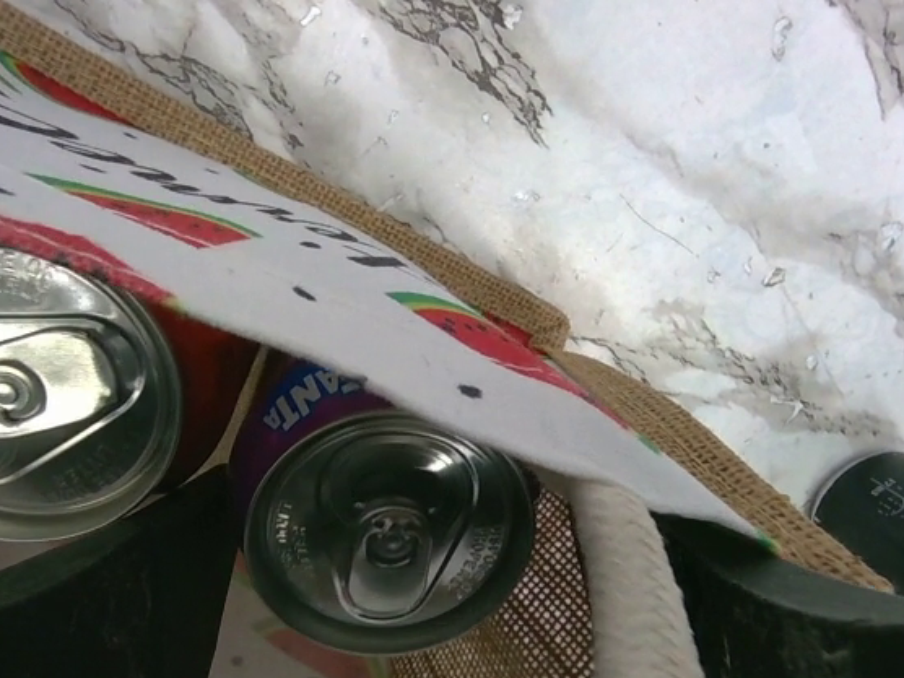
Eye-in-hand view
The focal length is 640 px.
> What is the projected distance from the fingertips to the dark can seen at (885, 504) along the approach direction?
3.9 cm
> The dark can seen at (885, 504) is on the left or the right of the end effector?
right
